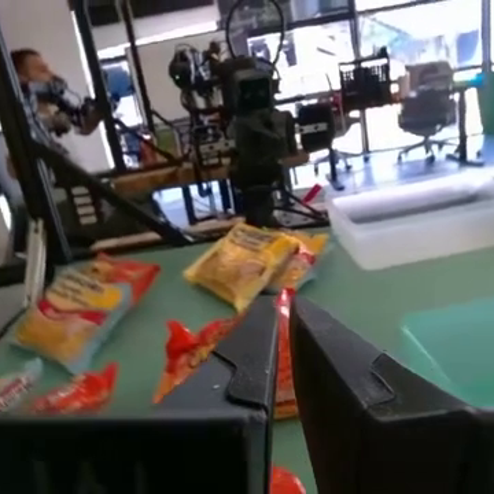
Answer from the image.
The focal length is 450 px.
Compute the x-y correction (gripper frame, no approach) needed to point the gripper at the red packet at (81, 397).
14.2 cm left, then 17.5 cm down
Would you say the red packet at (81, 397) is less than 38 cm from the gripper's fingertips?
yes
